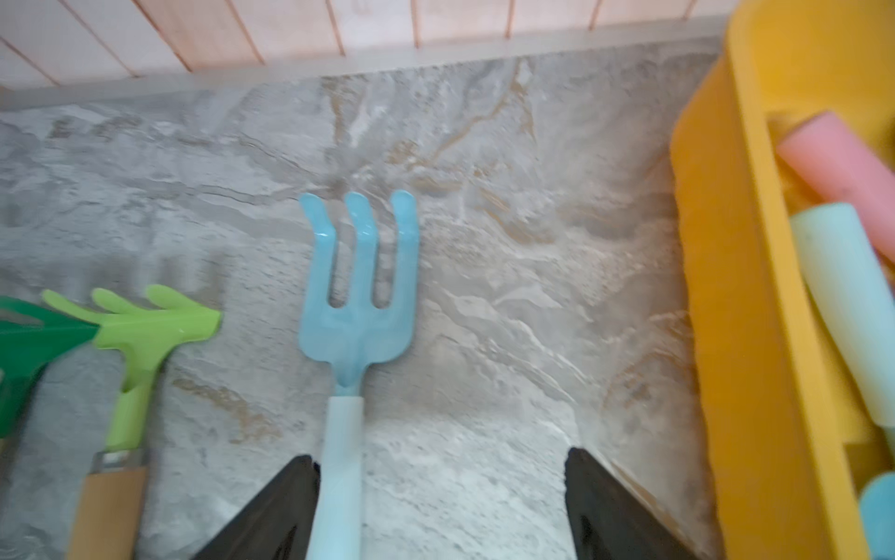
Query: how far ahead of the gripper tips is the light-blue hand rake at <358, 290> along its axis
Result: Something like 9.9 cm.
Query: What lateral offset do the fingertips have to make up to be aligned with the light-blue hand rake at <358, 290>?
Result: Roughly 4.7 cm left.
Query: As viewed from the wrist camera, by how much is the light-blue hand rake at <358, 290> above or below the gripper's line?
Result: The light-blue hand rake at <358, 290> is 0.4 cm up.
